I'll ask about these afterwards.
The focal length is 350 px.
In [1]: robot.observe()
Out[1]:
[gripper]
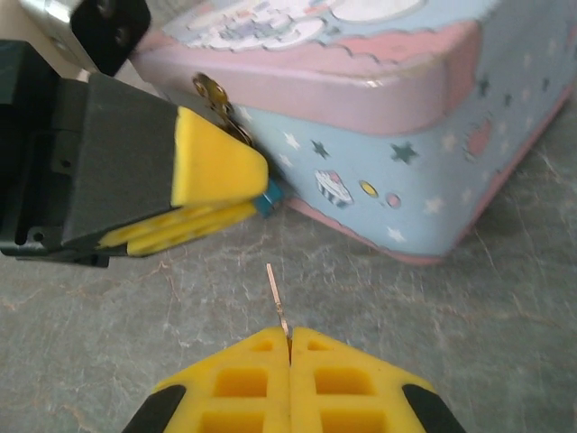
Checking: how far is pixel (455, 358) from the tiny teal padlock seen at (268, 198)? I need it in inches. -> 4.0 inches
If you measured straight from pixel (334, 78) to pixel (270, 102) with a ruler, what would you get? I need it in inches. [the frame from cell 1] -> 1.3 inches
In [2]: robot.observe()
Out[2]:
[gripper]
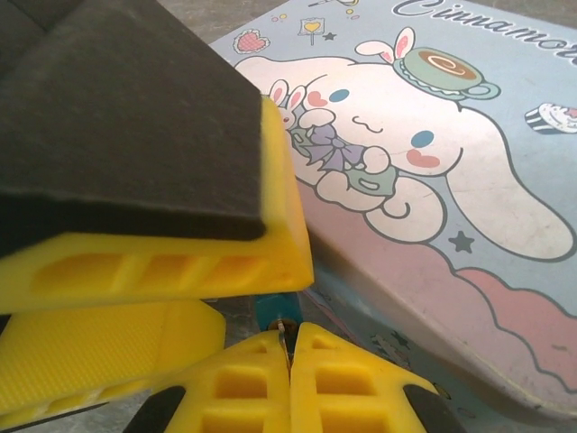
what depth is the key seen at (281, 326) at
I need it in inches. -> 3.6 inches
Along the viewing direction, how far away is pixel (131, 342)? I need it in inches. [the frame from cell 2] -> 3.8 inches
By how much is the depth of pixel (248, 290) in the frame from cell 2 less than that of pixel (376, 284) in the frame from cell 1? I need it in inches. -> 4.4 inches
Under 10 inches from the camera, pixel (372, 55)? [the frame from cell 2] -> yes
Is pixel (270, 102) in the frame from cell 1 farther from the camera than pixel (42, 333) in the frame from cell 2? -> yes
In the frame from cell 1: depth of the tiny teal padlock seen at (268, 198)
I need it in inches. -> 5.6 inches
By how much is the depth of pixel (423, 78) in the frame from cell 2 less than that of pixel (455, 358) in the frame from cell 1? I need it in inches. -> 0.8 inches
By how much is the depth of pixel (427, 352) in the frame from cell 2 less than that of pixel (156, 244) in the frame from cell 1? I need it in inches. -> 2.6 inches
